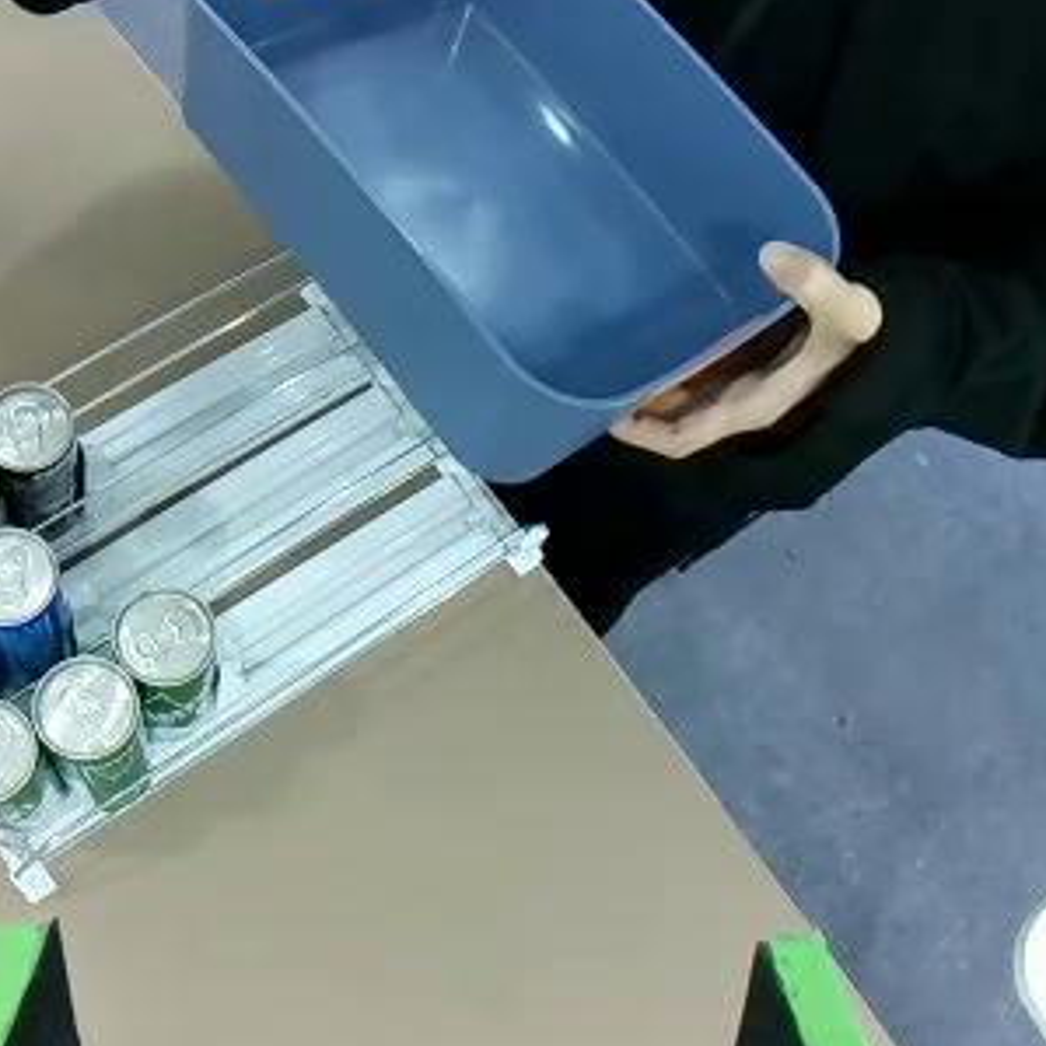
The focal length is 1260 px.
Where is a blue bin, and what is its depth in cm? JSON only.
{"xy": [449, 106], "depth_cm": 61.8}
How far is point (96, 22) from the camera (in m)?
0.898
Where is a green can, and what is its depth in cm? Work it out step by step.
Position in the image: (85, 701)
Endpoints: (44, 738), (142, 727)
Size in pixels = √((142 − 44)² + (738 − 727)²) = 99 px
Actual size ≈ 4.8 cm
Depth = focal length × actual size / size in pixels = 1260 × 4.8 / 99 = 61.1 cm
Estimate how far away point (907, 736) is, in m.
1.816
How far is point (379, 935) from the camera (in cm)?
71.7
